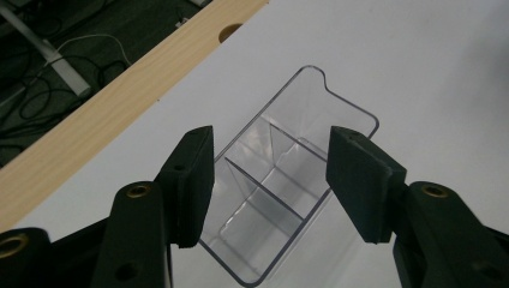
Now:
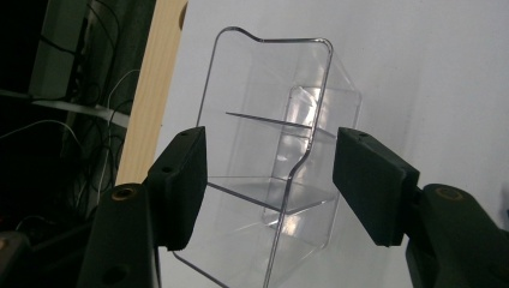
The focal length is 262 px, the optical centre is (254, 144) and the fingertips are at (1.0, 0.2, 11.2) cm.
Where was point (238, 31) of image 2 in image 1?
[320, 73]
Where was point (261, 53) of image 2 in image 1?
[313, 99]
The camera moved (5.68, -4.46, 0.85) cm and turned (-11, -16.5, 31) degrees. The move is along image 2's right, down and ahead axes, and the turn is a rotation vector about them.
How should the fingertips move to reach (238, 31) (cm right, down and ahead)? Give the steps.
In image 1: (320, 73)
Lens distortion: small
With the camera's turn undone = (320, 73) rotated by (11, 16.5, -31) degrees = (342, -45)
Parallax in x = 342 - 238 = 104 px
Pixels from centre = 342 - 254 = 88 px
Depth = (focal length * move right - pixels from centre * move ahead) / parallax = (262 * 5.68 - 88 * 0.85) / 104 = (1488.16 - 74.8) / 104 = 1413.36 / 104 = 13.6 cm
Right of the camera = (x - centre x) * depth / focal length = (238 - 254) * 13.6 / 262 = -0.8 cm
Down from the camera = (y - centre y) * depth / focal length = (31 - 144) * 13.6 / 262 = -5.9 cm
Offset = (right, down, depth) - fingertips = (-0.8, -5.9, 13.6) - (1.0, 0.2, 11.2) = (-1.8, -6.1, 2.4) cm
Would the fingertips close on that exact spot? no
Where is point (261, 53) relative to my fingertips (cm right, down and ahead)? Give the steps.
In image 1: (313, 99)
Lens distortion: small
With the camera's turn undone = (313, 99) rotated by (11, 16.5, -31) degrees = (350, -12)
Parallax in x = 350 - 261 = 89 px
Pixels from centre = 350 - 254 = 96 px
Depth = (focal length * move right - pixels from centre * move ahead) / parallax = (262 * 5.68 - 96 * 0.85) / 89 = (1488.16 - 81.6) / 89 = 1406.56 / 89 = 15.8 cm
Right of the camera = (x - centre x) * depth / focal length = (261 - 254) * 15.8 / 262 = 0.4 cm
Down from the camera = (y - centre y) * depth / focal length = (53 - 144) * 15.8 / 262 = -5.5 cm
Offset = (right, down, depth) - fingertips = (0.4, -5.5, 15.8) - (1.0, 0.2, 11.2) = (-0.6, -5.7, 4.6) cm
Would the fingertips close on that exact spot? no
